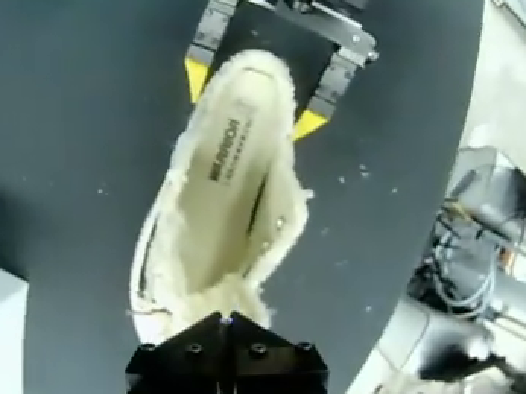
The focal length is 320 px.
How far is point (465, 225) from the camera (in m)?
0.803
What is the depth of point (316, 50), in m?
0.271
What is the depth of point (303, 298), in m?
0.295
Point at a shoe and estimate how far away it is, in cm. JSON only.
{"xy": [233, 193], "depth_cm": 26.4}
